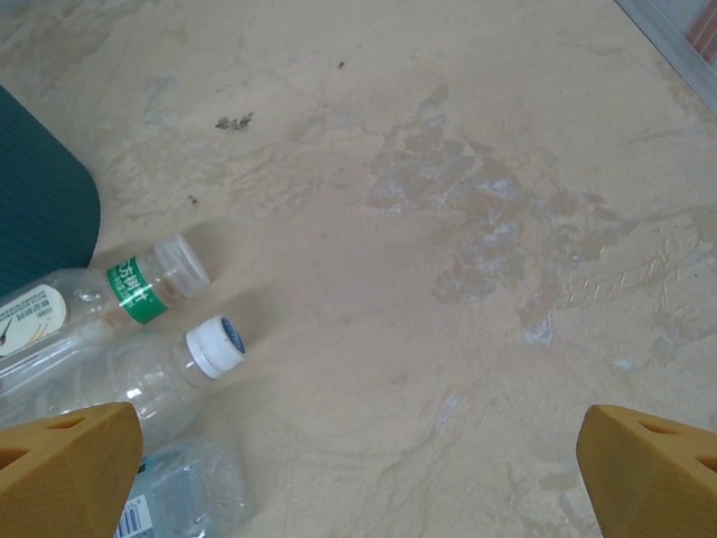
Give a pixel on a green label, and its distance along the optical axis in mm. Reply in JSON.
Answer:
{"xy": [137, 291], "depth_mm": 265}

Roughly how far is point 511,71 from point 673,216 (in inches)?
6.10

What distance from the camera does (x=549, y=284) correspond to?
10.56 inches

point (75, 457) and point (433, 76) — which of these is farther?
point (433, 76)

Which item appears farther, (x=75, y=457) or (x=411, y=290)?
(x=411, y=290)

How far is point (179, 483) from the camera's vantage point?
21.1 centimetres

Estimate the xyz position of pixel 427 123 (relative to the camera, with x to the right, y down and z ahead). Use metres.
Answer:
(0.053, -0.106, 0.328)

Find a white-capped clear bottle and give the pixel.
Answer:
[214, 346]

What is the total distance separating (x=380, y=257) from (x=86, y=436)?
22.7cm

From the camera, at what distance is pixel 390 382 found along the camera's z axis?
0.856ft

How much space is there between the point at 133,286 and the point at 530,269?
24.3cm

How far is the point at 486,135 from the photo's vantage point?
316mm

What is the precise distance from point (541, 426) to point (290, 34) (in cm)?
36.4

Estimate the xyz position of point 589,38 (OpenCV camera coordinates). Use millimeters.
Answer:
(179, -174, 335)

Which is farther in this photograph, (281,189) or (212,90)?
(212,90)

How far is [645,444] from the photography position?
7.3 centimetres

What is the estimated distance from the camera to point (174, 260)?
0.899 ft

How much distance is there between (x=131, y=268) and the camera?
0.882 ft

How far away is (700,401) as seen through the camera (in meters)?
0.232
